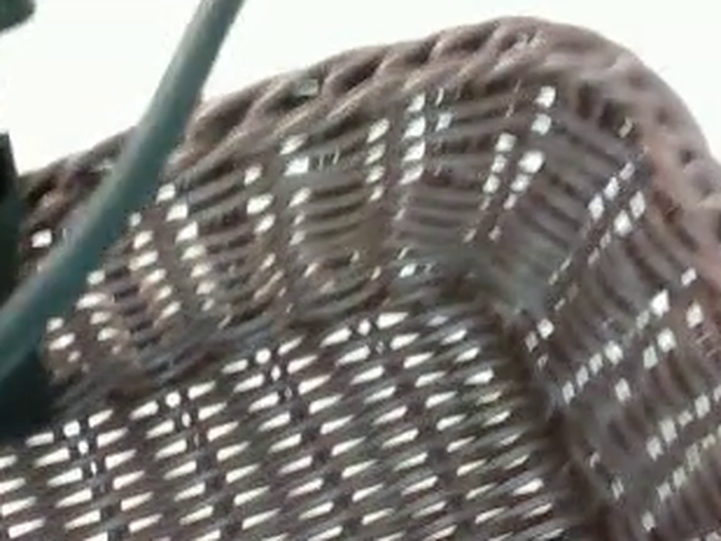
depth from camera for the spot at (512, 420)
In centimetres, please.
~40.8cm
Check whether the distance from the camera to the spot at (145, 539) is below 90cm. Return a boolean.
true
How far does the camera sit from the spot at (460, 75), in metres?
~0.337m
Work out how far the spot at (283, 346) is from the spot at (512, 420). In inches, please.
~2.7in
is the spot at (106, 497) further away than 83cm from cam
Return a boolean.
false
